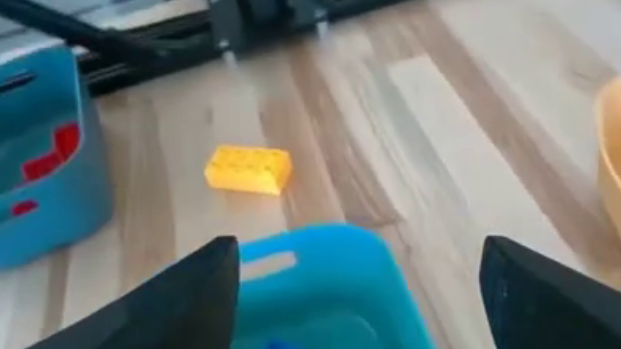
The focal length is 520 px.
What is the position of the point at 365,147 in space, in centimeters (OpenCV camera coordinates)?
(4.6, -2.3, 43.5)

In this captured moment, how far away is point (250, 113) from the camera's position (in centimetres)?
49.8

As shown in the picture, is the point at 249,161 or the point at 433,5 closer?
the point at 249,161

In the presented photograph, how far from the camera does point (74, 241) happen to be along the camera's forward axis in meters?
0.428

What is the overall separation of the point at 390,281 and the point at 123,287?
0.218 metres

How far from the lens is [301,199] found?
40.9 centimetres

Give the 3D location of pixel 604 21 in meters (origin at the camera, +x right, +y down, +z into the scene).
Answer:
(0.280, -0.146, 0.483)

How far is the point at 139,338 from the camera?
6.4cm

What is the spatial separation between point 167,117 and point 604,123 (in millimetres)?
386

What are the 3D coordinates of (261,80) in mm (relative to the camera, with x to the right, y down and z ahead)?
(-50, -97, 531)

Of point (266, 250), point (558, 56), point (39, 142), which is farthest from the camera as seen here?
point (39, 142)

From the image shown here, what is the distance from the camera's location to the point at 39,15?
50.0 cm

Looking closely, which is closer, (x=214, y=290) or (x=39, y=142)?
(x=214, y=290)

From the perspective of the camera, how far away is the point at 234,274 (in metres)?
0.101

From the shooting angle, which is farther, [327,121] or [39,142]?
[39,142]

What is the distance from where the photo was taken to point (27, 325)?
0.380 meters

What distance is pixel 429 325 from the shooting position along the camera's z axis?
1.042 ft

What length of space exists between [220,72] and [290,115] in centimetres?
12.2

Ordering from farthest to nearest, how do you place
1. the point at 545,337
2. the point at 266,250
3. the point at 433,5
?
the point at 433,5 → the point at 266,250 → the point at 545,337

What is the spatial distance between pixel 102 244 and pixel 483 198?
30.2 cm

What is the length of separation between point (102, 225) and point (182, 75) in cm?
20.5

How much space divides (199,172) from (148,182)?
4.8cm

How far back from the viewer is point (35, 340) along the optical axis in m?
0.370
